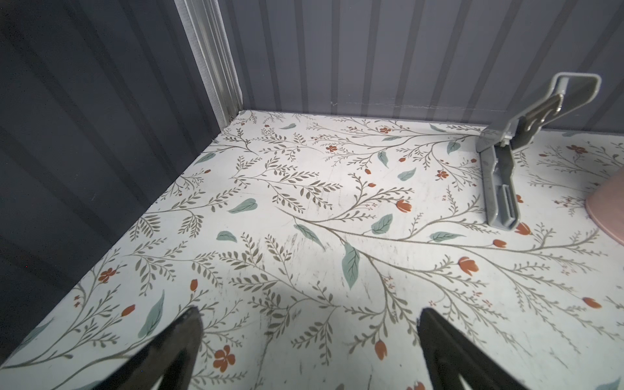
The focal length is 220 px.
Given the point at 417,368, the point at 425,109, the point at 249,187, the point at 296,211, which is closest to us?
the point at 417,368

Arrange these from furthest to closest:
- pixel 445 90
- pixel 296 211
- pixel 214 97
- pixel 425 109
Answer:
pixel 214 97
pixel 425 109
pixel 445 90
pixel 296 211

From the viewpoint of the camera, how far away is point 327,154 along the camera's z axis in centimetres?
30.0

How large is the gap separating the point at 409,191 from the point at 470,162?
0.331 ft

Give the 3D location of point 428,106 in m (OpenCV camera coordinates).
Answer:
(0.196, -0.138, 0.366)

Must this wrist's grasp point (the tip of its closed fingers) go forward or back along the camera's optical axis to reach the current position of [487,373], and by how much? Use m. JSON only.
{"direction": "back", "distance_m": 0.034}

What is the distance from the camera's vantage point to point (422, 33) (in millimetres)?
306

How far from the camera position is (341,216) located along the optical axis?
0.226 meters

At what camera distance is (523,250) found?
19.0 centimetres

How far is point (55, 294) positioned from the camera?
0.217m

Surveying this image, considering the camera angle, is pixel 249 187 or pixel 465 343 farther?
pixel 249 187

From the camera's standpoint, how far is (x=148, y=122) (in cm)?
29.8

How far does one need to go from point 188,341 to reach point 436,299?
6.57 inches

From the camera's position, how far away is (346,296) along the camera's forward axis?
173 mm

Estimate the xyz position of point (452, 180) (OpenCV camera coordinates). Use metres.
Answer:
(0.162, -0.015, 0.252)

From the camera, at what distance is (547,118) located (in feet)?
0.598

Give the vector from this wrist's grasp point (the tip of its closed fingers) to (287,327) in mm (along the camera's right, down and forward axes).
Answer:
(-18, 40, 65)

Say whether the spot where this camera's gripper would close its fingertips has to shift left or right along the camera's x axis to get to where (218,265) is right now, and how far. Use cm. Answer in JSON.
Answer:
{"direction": "left", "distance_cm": 8.4}

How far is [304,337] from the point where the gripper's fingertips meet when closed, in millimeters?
75

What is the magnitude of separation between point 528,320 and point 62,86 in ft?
1.436

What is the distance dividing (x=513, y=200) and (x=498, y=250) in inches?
2.04

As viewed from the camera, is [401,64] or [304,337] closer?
[304,337]

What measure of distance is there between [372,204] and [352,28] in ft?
0.833

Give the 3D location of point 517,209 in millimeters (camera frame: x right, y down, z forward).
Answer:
(188, 12, 199)

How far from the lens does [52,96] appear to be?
0.205 m

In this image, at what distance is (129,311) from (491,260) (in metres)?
0.301

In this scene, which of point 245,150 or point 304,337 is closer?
point 304,337
